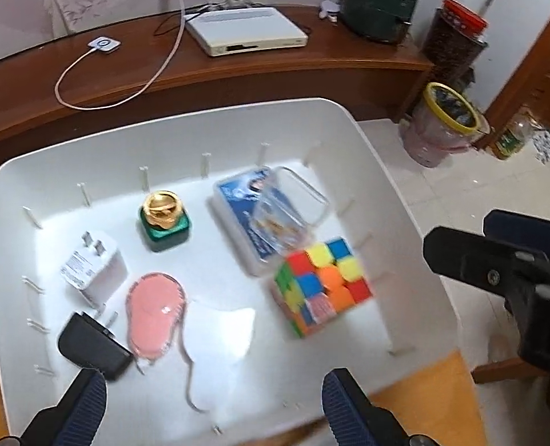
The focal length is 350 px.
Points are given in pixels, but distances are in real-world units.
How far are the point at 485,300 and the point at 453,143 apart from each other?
0.597 m

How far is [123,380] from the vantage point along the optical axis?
228 millimetres

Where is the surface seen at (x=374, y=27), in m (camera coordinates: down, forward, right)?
(-0.720, 1.108, 0.385)

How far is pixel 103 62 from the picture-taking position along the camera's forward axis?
0.829 m

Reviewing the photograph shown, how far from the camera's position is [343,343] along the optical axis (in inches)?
11.18

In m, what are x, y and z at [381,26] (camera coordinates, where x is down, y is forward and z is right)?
(-0.720, 1.098, 0.409)

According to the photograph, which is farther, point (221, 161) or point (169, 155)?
point (221, 161)

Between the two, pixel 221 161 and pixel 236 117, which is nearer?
pixel 236 117

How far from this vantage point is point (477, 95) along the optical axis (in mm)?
1465

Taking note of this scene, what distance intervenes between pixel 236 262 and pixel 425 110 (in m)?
1.217

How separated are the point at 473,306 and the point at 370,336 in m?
1.068

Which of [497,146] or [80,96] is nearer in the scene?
[80,96]

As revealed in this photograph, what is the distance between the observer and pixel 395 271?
0.937 ft

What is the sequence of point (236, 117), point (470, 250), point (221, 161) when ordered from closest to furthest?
point (470, 250)
point (236, 117)
point (221, 161)

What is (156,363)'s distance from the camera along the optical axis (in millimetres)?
242

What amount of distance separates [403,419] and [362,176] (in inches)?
8.57

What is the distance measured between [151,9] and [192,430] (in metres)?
1.204

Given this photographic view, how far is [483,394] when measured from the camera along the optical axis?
956 millimetres

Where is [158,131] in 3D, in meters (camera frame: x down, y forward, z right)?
(-0.076, 0.265, -0.090)

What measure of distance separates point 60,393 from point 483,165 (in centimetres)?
186.9

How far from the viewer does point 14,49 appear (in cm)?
80.5

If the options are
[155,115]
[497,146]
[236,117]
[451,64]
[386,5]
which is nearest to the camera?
[236,117]

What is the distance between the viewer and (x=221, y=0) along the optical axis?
1.058 meters
